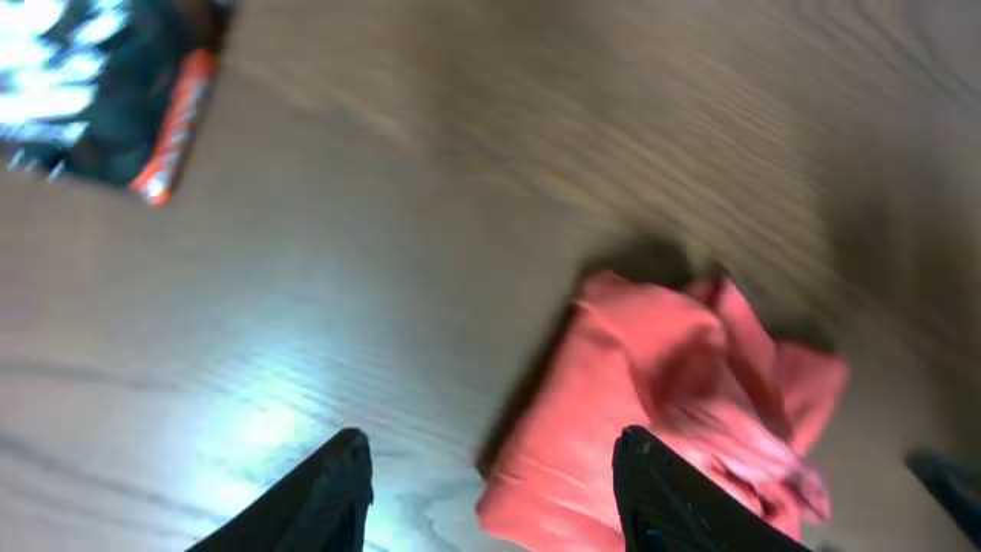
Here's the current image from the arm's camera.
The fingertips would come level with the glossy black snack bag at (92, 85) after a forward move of 16.9 cm.
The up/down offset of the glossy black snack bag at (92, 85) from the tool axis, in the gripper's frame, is 5.2 cm up.
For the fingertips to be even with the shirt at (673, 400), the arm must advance 14.1 cm.
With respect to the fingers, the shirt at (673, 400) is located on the right.
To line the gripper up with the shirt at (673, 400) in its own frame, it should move 9.7 cm to the right and 10.6 cm down.
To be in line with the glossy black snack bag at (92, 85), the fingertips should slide 18.3 cm to the left.
